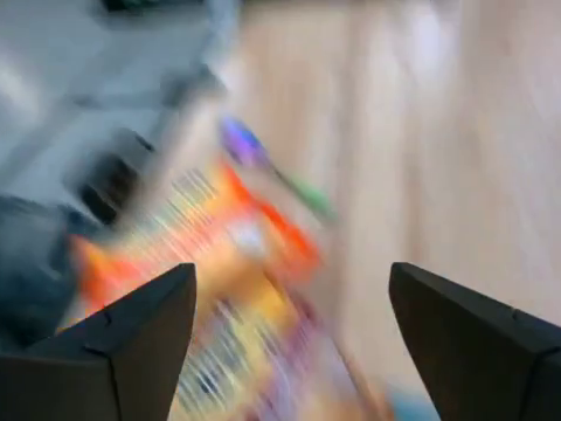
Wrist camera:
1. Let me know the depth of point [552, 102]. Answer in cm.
33.7 cm or so.
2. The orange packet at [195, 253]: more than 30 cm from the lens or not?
no
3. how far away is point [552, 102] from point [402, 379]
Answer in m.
I get 0.280 m.
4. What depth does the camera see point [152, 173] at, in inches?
Approximately 14.3 in.
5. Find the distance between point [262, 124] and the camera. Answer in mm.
It's roughly 386 mm from the lens.
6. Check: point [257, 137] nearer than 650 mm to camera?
yes
